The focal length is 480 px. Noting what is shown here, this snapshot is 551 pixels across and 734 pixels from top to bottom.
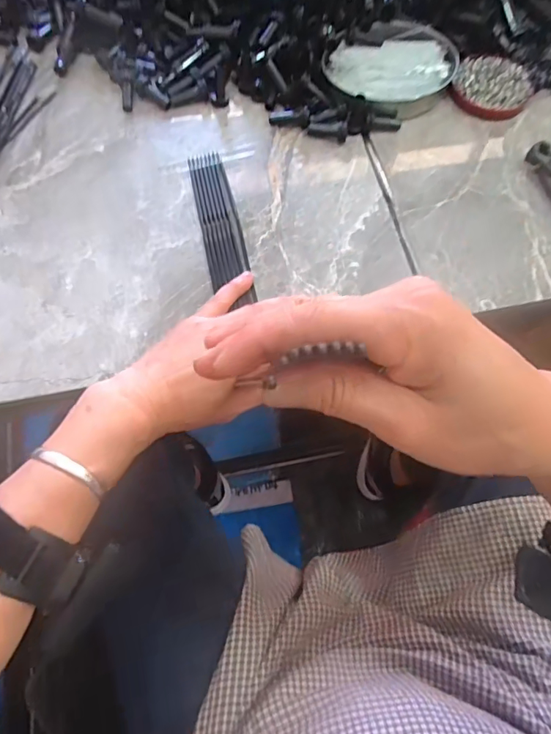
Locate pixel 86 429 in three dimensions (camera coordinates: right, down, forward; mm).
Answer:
(-119, 39, 303)

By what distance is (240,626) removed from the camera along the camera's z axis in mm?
440

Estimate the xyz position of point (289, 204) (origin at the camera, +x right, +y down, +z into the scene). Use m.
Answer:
(0.012, -0.149, 0.440)

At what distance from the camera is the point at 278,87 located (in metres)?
0.473

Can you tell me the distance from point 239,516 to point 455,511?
0.627 m

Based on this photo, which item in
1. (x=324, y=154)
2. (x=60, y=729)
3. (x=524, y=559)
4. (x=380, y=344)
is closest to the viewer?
(x=380, y=344)

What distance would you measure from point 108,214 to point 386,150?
0.269 m

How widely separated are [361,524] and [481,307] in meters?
0.766

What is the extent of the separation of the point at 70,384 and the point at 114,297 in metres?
0.079

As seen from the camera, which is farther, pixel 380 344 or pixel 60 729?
pixel 60 729

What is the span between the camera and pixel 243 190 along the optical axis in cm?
44.3

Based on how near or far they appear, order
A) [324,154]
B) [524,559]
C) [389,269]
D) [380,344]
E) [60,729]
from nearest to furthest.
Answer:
[380,344], [524,559], [389,269], [324,154], [60,729]

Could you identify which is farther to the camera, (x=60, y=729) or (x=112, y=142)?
(x=60, y=729)

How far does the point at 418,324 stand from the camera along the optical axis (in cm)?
16.4

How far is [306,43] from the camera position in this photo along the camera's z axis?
473 millimetres

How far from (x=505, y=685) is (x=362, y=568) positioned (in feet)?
0.719

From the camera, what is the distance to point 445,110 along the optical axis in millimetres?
483

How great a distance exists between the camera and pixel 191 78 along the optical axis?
0.474 m

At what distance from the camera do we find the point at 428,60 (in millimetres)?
490

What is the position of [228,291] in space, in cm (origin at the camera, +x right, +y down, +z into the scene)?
(-3.7, -6.1, 38.6)

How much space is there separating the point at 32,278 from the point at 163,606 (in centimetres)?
32.2

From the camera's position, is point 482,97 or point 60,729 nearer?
point 482,97

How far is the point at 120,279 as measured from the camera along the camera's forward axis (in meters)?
0.402
